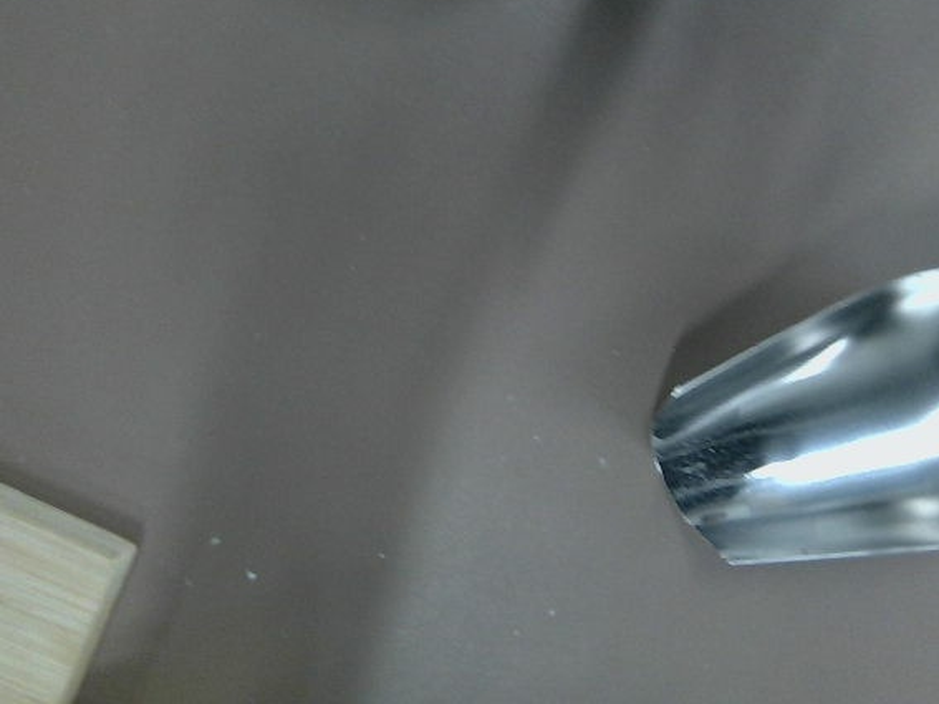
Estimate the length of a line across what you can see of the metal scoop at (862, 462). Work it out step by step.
True size ≈ 9.3 cm
Edge pixels: (850, 298), (870, 555)
Size in pixels = √((870 − 850)² + (555 − 298)²) = 258 px
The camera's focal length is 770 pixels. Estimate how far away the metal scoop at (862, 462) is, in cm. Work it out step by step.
Distance = focal length × true size ÷ size in pixels = 770 × 9.3 ÷ 258 = 27.8 cm
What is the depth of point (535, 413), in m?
0.293
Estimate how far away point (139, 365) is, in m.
0.292
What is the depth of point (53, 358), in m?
0.292
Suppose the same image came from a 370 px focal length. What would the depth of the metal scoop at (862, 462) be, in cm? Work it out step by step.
Distance = focal length × true size ÷ size in pixels = 370 × 9.3 ÷ 258 = 13.3 cm
